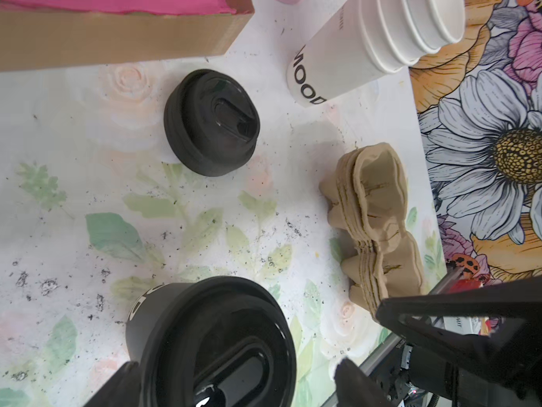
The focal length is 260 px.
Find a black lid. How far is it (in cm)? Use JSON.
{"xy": [211, 118], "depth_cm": 22.7}
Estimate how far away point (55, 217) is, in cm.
19.5
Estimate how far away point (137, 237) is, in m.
0.225
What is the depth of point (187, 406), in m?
0.108
